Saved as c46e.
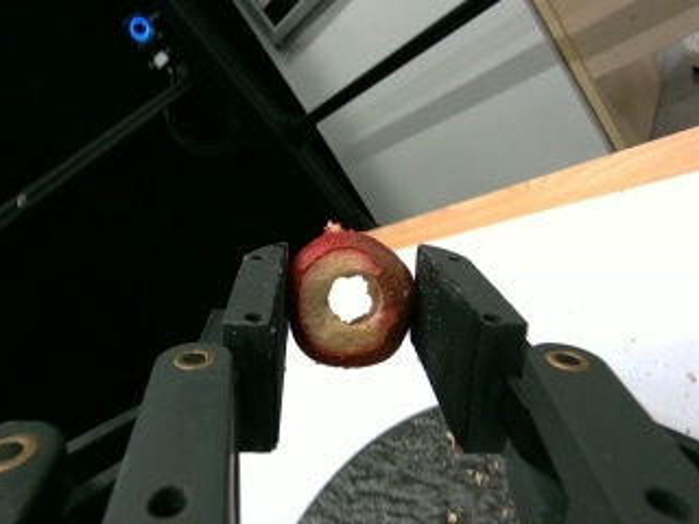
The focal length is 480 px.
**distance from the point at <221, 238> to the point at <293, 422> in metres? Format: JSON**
{"estimate_m": 1.17}

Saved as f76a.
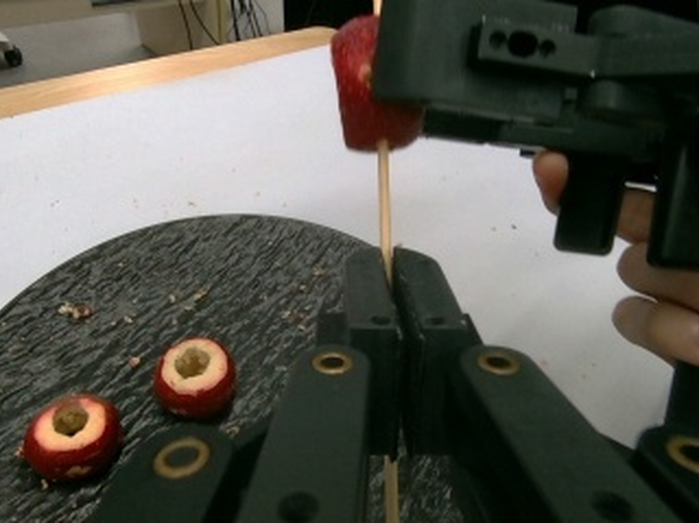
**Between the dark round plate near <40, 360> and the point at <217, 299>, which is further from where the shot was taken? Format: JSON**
{"estimate": "point at <217, 299>"}

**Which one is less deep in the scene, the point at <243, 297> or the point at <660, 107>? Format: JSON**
{"estimate": "point at <660, 107>"}

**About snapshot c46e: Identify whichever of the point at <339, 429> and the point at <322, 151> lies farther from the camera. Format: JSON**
{"estimate": "point at <322, 151>"}

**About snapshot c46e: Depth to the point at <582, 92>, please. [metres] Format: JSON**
{"estimate_m": 1.37}

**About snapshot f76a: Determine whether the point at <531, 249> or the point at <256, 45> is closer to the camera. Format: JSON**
{"estimate": "point at <531, 249>"}

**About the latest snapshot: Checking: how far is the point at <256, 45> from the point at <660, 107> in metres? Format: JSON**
{"estimate_m": 0.49}

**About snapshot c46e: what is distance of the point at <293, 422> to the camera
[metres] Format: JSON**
{"estimate_m": 0.39}

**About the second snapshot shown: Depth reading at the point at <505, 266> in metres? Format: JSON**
{"estimate_m": 0.29}

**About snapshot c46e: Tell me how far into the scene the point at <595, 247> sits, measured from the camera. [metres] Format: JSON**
{"estimate_m": 0.32}

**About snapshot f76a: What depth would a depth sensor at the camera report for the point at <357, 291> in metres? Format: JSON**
{"estimate_m": 0.09}

